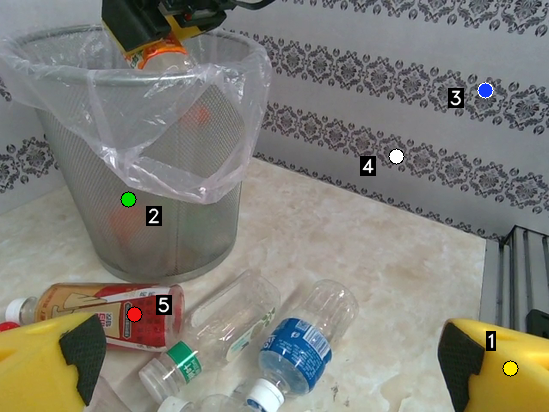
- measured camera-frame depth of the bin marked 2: 355 mm
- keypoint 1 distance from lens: 69 mm
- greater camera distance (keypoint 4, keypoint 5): keypoint 4
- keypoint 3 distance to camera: 549 mm
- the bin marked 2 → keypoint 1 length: 353 mm
